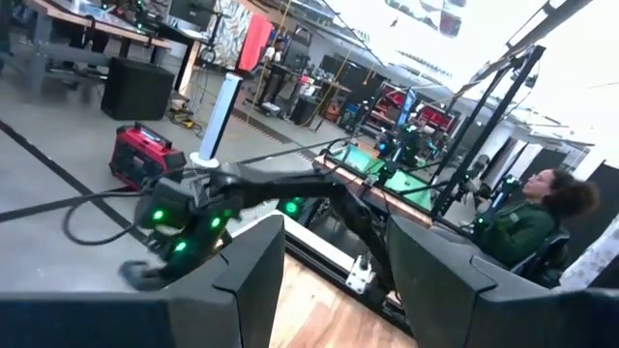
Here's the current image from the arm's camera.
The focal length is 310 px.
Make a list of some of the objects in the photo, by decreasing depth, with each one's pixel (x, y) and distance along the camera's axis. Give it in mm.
black box: [305, 108], 5578 mm
computer monitor: [296, 56], 5310 mm
computer monitor: [329, 64], 5281 mm
red cloth: [259, 29], 4597 mm
black box: [133, 91], 3114 mm
green mat: [363, 162], 2181 mm
red jobsite radio: [139, 154], 2150 mm
black office chair: [545, 268], 1937 mm
wooden workbench: [311, 312], 712 mm

